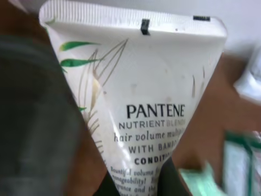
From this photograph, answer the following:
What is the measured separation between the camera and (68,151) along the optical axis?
454 mm

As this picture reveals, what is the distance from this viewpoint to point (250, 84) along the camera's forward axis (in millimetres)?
473

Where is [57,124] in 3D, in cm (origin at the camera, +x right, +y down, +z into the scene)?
(-18.8, 6.9, 46.6)

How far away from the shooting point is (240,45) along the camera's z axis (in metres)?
0.518

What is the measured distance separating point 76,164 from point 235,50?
1.895 feet

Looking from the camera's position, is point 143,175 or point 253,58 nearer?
point 143,175

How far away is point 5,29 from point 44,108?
0.330 meters

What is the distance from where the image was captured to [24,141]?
0.451 m

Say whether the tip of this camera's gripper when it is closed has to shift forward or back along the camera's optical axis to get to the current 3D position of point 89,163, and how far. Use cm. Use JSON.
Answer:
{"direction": "forward", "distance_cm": 36.8}

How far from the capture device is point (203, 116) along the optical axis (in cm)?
50.5

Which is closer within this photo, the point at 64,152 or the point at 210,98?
the point at 64,152

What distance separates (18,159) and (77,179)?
0.493 feet

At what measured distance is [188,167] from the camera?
460mm

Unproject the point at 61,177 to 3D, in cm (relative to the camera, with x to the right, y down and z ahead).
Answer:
(-16.7, 19.4, 43.3)

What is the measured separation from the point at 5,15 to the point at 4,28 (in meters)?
0.043

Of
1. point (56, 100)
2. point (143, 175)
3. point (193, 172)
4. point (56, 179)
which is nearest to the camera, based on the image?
point (143, 175)

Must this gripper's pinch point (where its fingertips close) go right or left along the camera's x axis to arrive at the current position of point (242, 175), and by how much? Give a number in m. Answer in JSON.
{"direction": "right", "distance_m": 0.287}

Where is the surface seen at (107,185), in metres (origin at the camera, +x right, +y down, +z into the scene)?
(-0.008, 0.030, 0.061)

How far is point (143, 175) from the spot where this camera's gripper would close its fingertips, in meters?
0.034

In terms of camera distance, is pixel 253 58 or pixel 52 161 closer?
pixel 52 161

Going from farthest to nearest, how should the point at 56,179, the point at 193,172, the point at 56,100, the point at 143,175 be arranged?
the point at 56,100
the point at 193,172
the point at 56,179
the point at 143,175

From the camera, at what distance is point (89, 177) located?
0.451m

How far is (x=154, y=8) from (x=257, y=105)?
0.416 m

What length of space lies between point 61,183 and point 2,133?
195 mm

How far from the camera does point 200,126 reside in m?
0.496

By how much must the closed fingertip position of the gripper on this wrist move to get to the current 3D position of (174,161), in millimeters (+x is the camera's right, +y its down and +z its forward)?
(114, 134, 371)

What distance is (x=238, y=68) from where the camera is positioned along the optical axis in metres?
0.557
